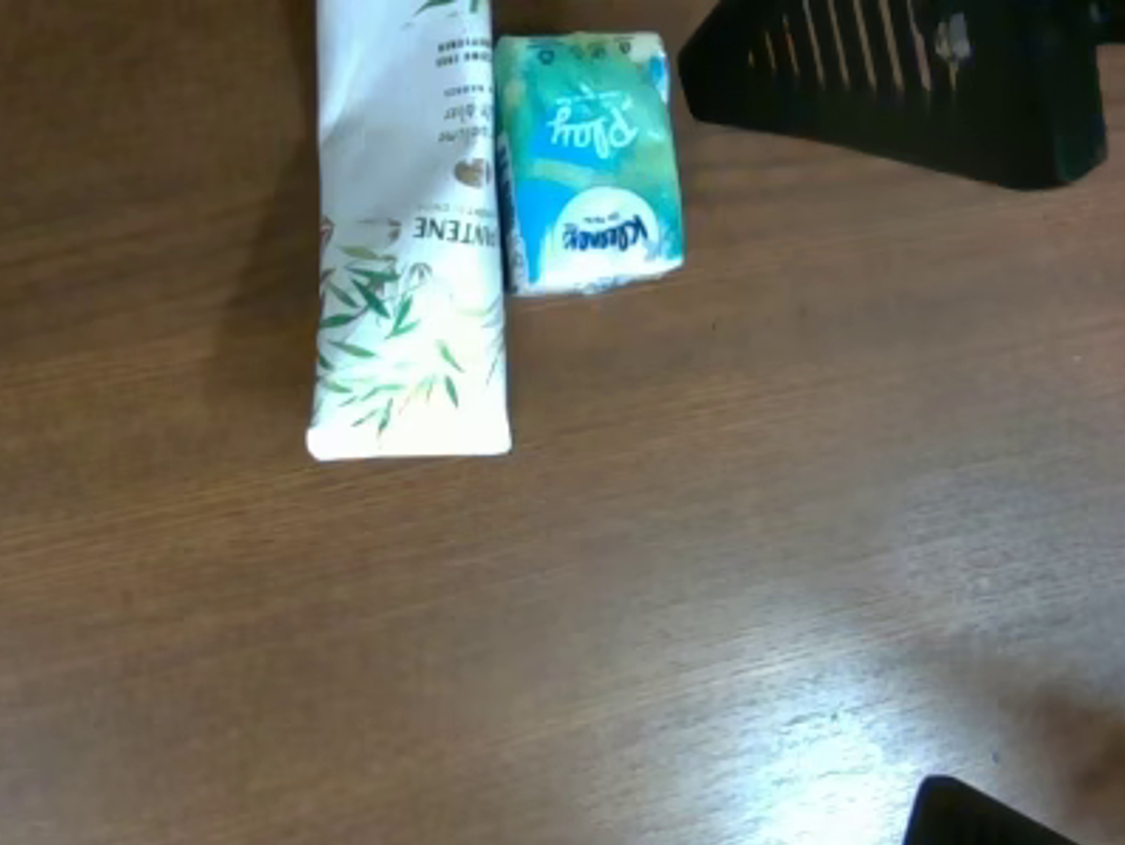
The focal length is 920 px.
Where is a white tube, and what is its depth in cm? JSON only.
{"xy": [408, 281], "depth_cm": 26.2}
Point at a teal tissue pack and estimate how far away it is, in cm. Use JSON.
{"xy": [589, 182], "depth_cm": 28.3}
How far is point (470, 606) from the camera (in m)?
0.318
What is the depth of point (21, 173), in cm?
27.4
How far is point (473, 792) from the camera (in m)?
0.326
